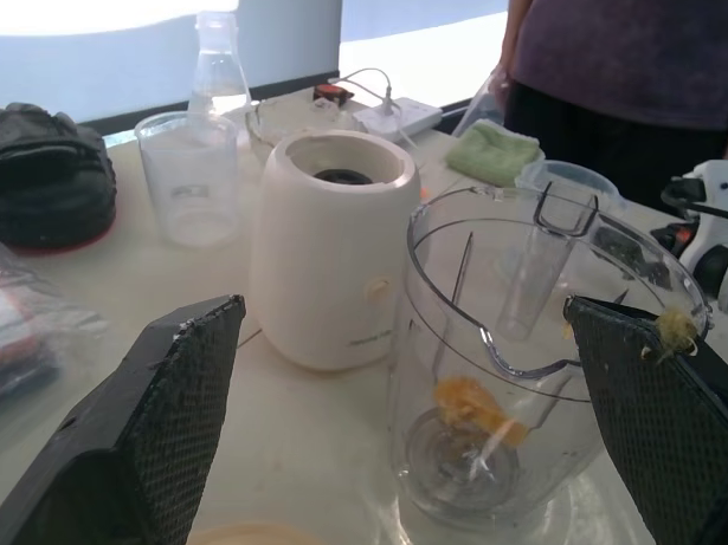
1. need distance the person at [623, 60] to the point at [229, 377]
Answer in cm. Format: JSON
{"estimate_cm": 88.6}
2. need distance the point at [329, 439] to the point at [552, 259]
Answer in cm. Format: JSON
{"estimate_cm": 18.7}
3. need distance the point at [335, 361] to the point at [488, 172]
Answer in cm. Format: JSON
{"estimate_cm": 44.4}
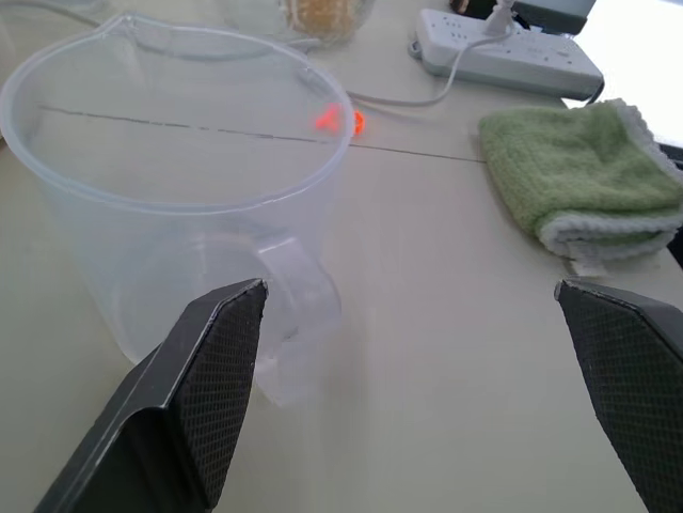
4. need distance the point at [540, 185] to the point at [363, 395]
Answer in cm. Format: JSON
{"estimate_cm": 19.6}
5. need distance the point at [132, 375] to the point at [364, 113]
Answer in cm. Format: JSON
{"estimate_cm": 30.2}
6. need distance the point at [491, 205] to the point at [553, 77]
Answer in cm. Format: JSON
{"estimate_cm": 22.3}
